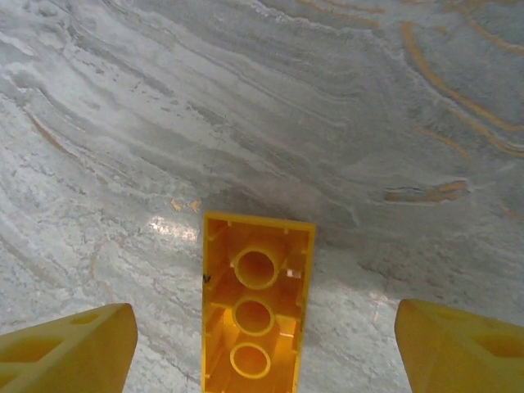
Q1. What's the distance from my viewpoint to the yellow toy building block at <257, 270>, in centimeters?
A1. Close to 9.7 cm.

